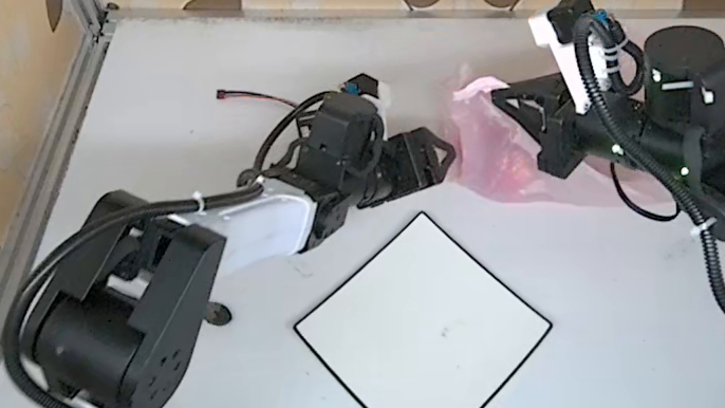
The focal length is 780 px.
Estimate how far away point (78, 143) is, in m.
1.089
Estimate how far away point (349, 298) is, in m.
0.929
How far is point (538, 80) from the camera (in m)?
0.696
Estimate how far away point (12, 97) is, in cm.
102.8
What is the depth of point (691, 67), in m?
0.551
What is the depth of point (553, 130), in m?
0.638
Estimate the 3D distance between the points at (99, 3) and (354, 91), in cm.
59.2
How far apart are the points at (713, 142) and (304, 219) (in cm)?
34.5
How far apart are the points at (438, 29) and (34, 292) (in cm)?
85.6
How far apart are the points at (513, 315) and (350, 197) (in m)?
0.278
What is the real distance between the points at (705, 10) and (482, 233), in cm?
56.3
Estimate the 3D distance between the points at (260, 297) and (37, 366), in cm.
42.4
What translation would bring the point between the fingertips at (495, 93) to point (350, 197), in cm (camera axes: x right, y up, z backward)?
-13.9, -10.1, -2.4
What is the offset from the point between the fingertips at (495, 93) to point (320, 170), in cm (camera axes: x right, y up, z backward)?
-16.8, -7.6, -3.3
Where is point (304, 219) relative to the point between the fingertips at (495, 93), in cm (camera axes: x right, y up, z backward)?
-17.3, -11.1, 4.7
